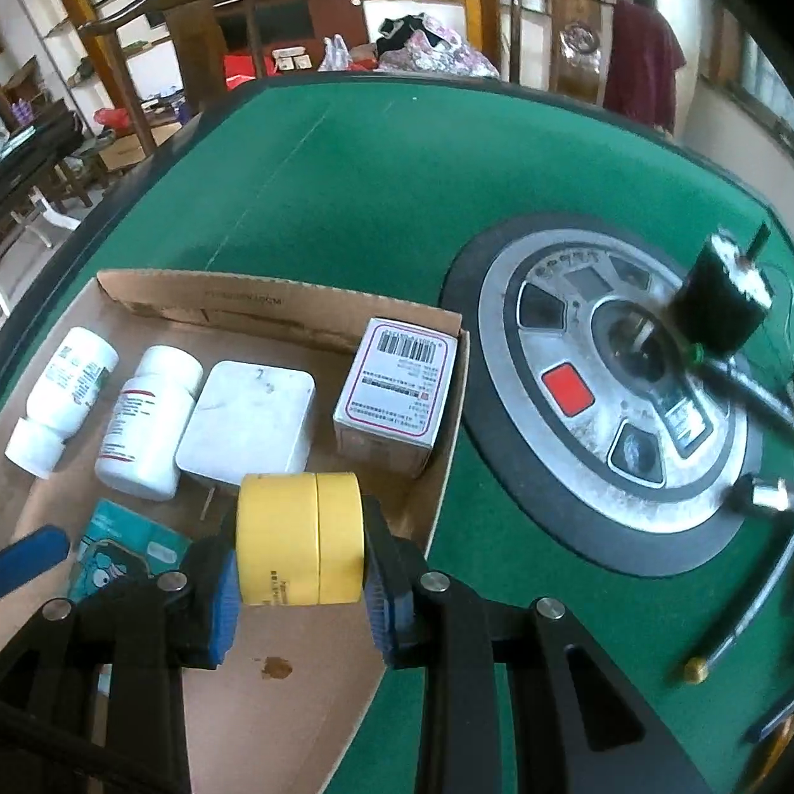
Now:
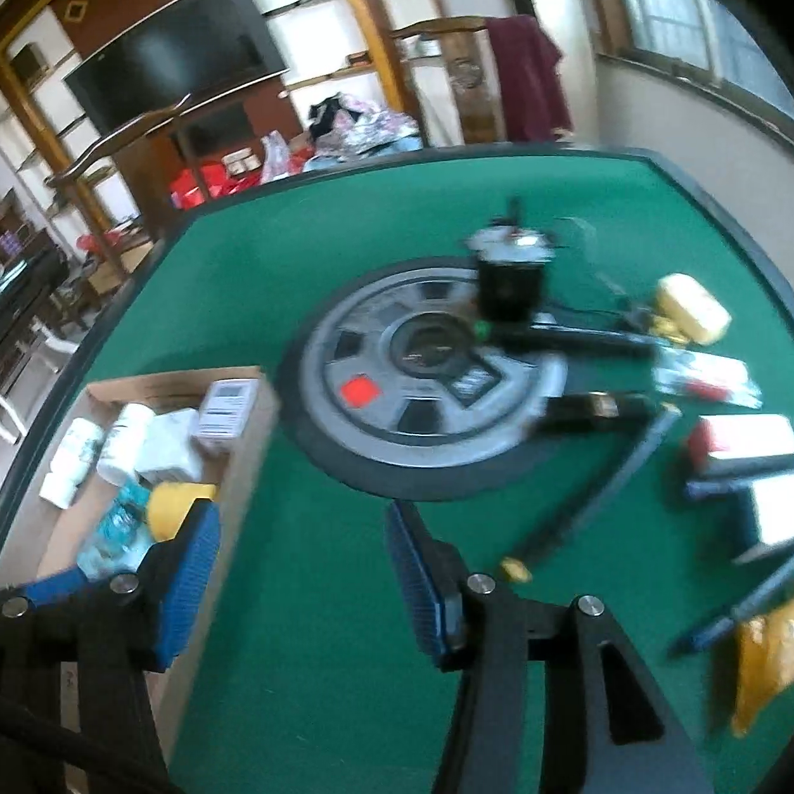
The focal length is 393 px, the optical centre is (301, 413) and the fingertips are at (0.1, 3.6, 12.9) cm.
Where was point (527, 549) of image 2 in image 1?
[707, 647]
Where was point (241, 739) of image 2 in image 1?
out of view
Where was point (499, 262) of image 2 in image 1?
[737, 286]
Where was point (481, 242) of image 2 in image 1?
[720, 253]
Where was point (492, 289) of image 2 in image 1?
[716, 310]
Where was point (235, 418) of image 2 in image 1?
[425, 405]
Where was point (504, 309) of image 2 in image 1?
[710, 334]
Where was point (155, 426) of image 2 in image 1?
[222, 382]
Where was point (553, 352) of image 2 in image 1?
[741, 408]
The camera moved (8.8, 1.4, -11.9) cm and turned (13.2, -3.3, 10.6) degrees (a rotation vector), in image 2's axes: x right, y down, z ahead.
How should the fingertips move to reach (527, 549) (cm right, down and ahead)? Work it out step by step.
Same point in image 1: (707, 647)
Lens distortion: too large to triangulate
Estimated depth: about 15.7 cm
Right of the camera: about 10.9 cm
Down from the camera: about 6.5 cm
From the fingertips = (right, down, depth) - fingertips = (10.9, 6.5, 15.7) - (0.1, 3.6, 12.9) = (10.8, 2.9, 2.8) cm
Between the fingers? no
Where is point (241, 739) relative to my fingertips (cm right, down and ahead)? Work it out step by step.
Same point in image 1: out of view, so can't triangulate
Estimated depth: about 15.2 cm
Right of the camera: about -3.2 cm
Down from the camera: about 17.3 cm
From the fingertips = (right, down, depth) - fingertips = (-3.2, 17.3, 15.2) - (0.1, 3.6, 12.9) = (-3.3, 13.7, 2.3) cm
Between the fingers? no
